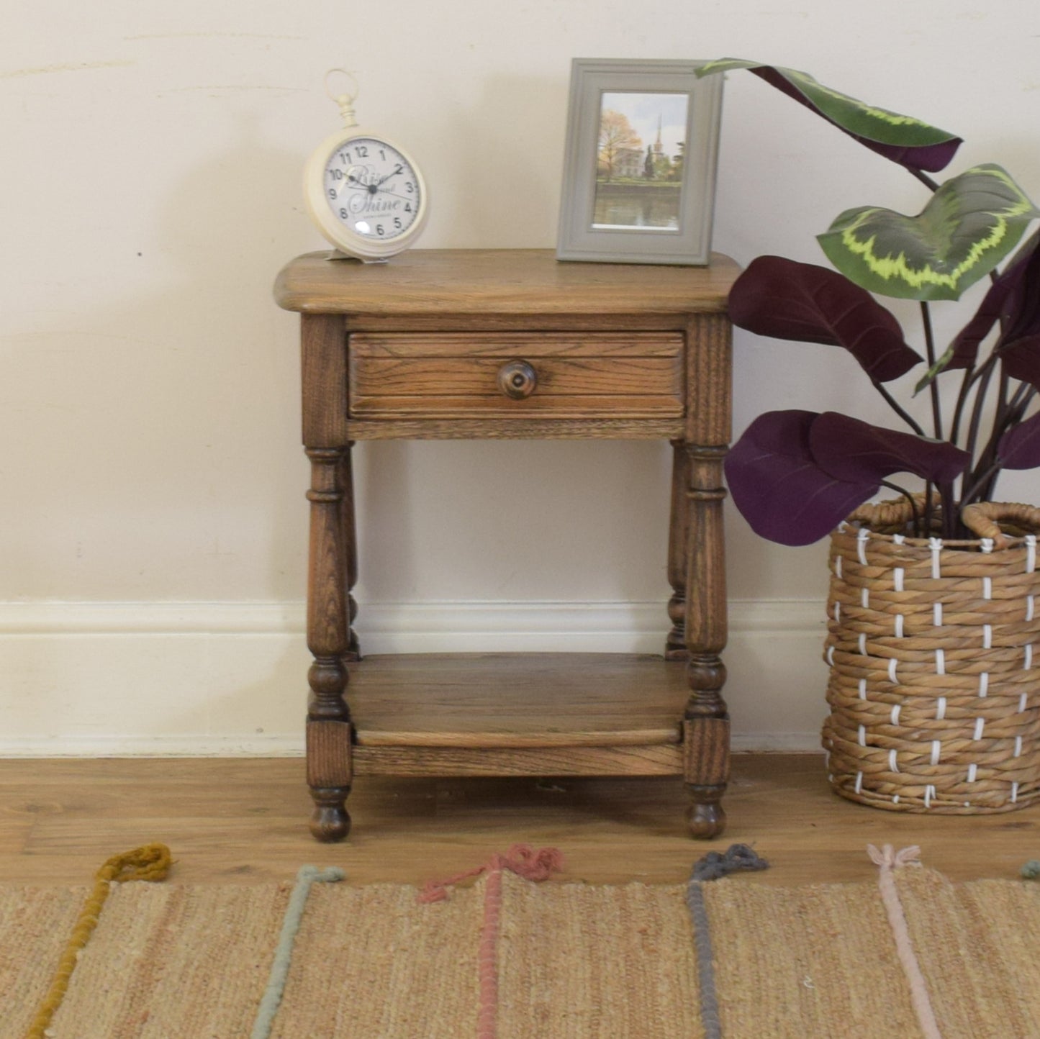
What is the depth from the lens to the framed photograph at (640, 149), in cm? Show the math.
Edges: (639, 60), (639, 263)
Actual size across the line of sight ≈ 19.9 cm
Size in pixels = 263 − 60 = 203 px
Focal length ≈ 2980 px
Depth = focal length × actual size ÷ size in pixels = 2980 × 19.9 ÷ 203 = 292.1 cm
